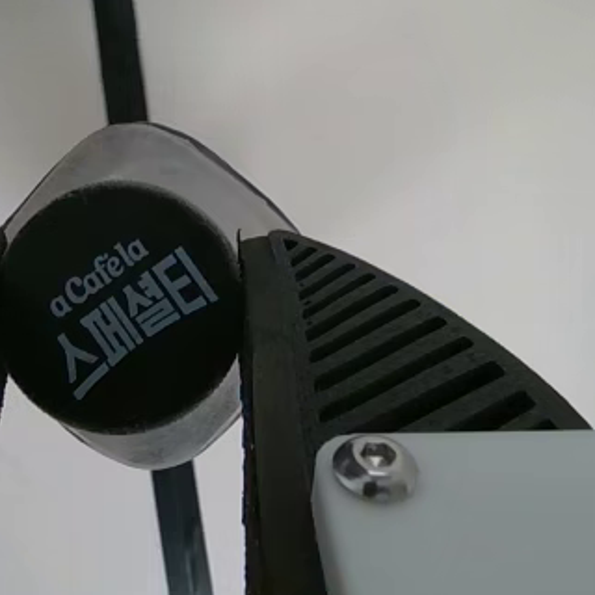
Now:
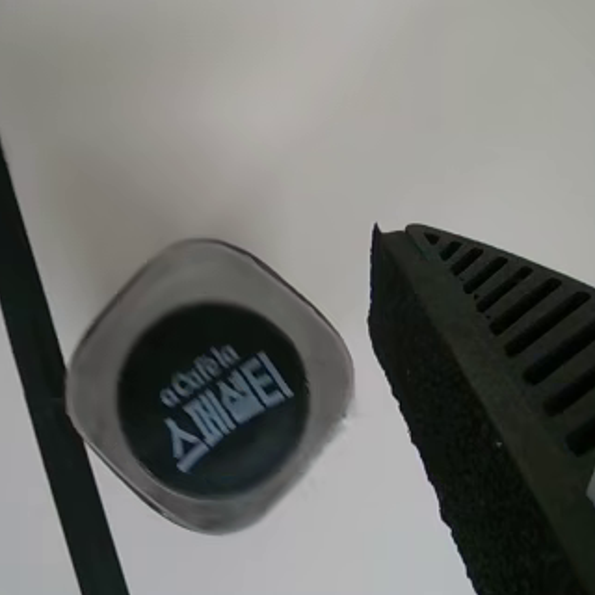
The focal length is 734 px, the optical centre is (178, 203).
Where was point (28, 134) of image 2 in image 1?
[167, 52]
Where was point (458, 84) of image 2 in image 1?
[593, 79]
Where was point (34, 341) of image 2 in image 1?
hidden
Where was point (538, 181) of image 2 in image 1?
out of view
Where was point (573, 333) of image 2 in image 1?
on the gripper
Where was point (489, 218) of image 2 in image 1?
out of view
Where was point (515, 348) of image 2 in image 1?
on the gripper
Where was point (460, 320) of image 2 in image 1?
on the gripper
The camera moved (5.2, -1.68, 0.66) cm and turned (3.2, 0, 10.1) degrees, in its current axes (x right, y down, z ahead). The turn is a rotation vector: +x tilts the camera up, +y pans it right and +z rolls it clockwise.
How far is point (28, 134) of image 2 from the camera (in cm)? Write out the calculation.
Match in image 1: (167, 52)
Lens distortion: small
Corrected for the turn = (167, 52) rotated by (-3.2, 0, -10.1) degrees = (145, 98)
Disparity in x = 145 - 28 = 117 px
Pixels from centre = 145 - 178 = -33 px
Depth = (focal length · move right - pixels from centre · move ahead) / disparity = (734 · 5.2 - (-33) · 0.66) / 117 = (3816.8 - (-21.78)) / 117 = 3838.58 / 117 = 32.8 cm
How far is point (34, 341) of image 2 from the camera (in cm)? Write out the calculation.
Match in image 1: hidden, so can't triangulate
Depth ≈ 31.0 cm
